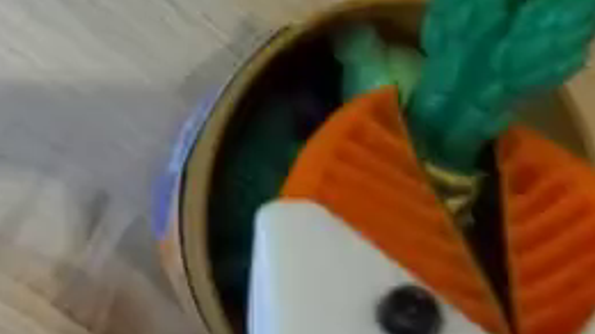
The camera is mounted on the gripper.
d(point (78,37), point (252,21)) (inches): 2.9
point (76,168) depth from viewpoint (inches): 12.4
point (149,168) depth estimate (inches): 12.8
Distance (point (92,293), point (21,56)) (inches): 3.7
